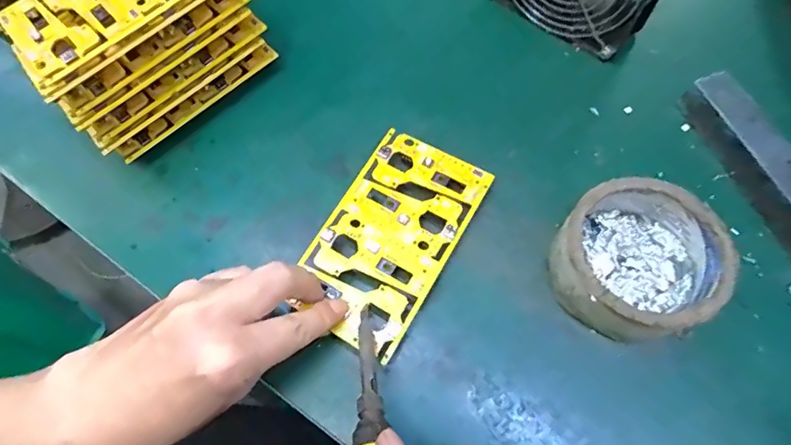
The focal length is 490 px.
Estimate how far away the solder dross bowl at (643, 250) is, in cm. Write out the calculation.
Edge pixels: (547, 261), (740, 261)
Actual size ~ 11.3 cm
Apparent size = 740 - 547 = 193 px
Depth = focal length * actual size / apparent size = 490 * 11.3 / 193 = 28.7 cm
